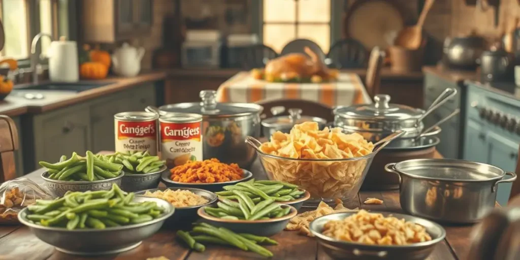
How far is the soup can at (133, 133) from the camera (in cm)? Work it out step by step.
Endpoints: (114, 133), (157, 133)
Actual size ≈ 10.5 cm
Apparent size = 157 - 114 = 43 px
Focal length ≈ 670 px
Distance = focal length * actual size / apparent size = 670 * 10.5 / 43 = 163.6 cm
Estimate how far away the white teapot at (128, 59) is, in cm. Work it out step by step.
Endpoints: (126, 42), (126, 77)
Actual size ≈ 27.5 cm
Apparent size = 77 - 42 = 35 px
Distance = focal length * actual size / apparent size = 670 * 27.5 / 35 = 526.4 cm
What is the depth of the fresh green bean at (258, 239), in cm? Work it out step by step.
Endpoints: (239, 235), (277, 242)
Actual size ≈ 7.0 cm
Apparent size = sqrt((277 - 239)^2 + (242 - 235)^2) = 39 px
Distance = focal length * actual size / apparent size = 670 * 7.0 / 39 = 120.3 cm
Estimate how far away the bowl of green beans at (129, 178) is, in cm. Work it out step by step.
Endpoints: (98, 153), (166, 166)
Actual size ≈ 15.6 cm
Apparent size = sqrt((166 - 98)^2 + (166 - 153)^2) = 69 px
Distance = focal length * actual size / apparent size = 670 * 15.6 / 69 = 151.5 cm
